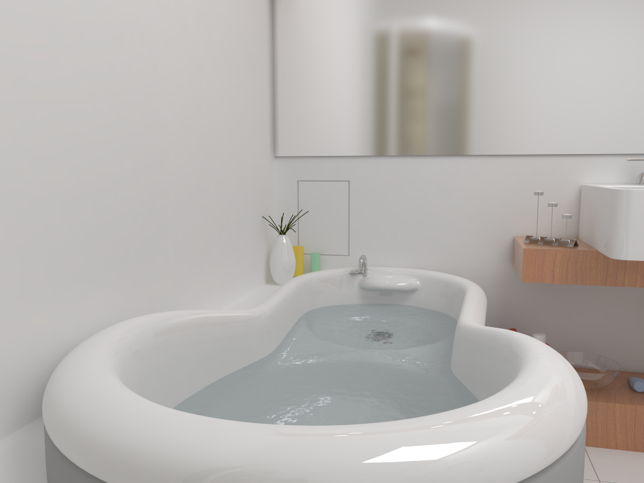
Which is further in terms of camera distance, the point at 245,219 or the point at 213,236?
the point at 245,219

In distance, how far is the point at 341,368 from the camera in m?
1.55

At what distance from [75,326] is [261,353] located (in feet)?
1.87

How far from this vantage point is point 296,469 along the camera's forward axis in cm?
66

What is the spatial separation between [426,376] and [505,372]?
356mm

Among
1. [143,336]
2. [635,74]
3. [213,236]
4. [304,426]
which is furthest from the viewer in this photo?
[635,74]

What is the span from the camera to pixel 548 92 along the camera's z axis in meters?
2.20

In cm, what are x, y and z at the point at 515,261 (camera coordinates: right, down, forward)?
(77, 8, 222)

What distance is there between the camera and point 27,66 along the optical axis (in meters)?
1.07

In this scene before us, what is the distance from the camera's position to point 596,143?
218 cm

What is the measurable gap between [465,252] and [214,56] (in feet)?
4.18

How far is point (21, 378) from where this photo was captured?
1079 mm

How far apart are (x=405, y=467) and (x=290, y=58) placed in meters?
2.07

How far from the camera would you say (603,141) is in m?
2.17

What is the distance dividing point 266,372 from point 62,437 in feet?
2.54

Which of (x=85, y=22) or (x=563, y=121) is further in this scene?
(x=563, y=121)

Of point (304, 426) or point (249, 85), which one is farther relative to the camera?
point (249, 85)

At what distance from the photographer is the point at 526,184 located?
2270 millimetres

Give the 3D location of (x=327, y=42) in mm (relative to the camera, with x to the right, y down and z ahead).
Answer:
(25, -849, 2380)

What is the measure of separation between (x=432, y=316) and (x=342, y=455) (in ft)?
4.92

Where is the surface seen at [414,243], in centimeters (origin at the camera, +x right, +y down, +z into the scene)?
(40, 1, 241)

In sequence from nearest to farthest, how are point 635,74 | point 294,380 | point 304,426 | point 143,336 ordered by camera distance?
point 304,426, point 143,336, point 294,380, point 635,74

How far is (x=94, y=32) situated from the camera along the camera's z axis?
49.6 inches
